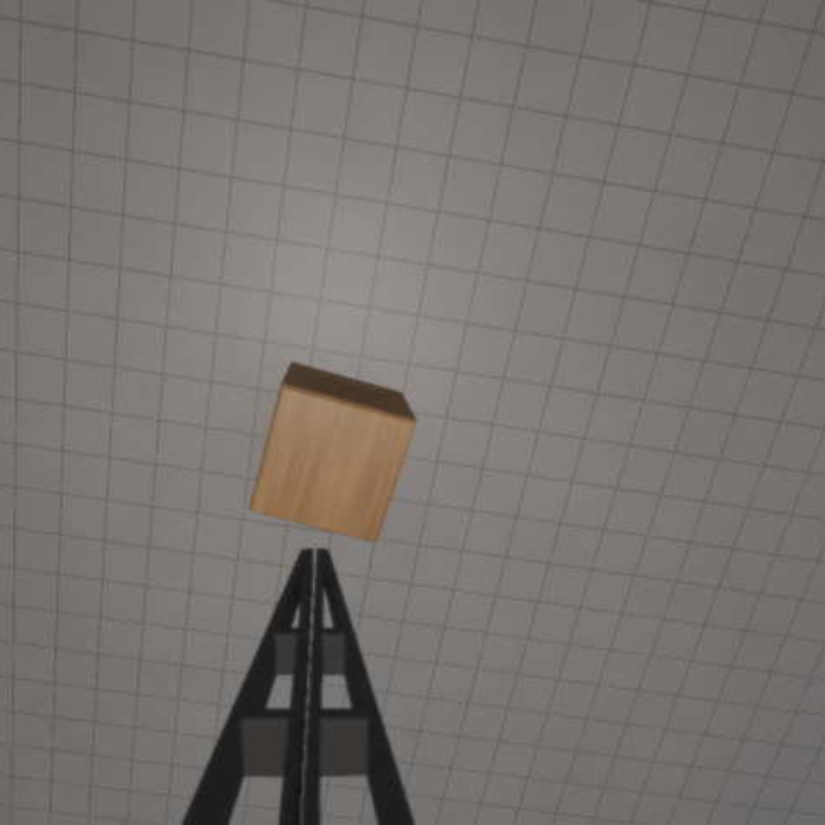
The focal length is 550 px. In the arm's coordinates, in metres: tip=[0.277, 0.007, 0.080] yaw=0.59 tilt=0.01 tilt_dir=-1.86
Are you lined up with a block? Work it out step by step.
Block: at (332, 452)
Spot straight below the gripper: (321, 461)
Error right in the picture ≈ 0.004 m
Error up in the picture ≈ 0.002 m
Picture right, in the arm's axes = (cos(yaw), sin(yaw)) = (cos(0.59), sin(0.59)) = (0.831, 0.556)
Picture up, in the arm's axes = (-sin(yaw), cos(yaw)) = (-0.556, 0.831)
Move = error right × picture right + error up × picture up = 0.004 × (0.831, 0.556) + 0.002 × (-0.556, 0.831) = (0.002, 0.004) m
Goal = tip + move = (0.277, 0.007) + (0.002, 0.004) = (0.279, 0.011) m
Distance to move = √(0.002² + 0.004²) = 0.004 m
Lined up (within 0.02 m)? 0.004 < 0.02, so yes
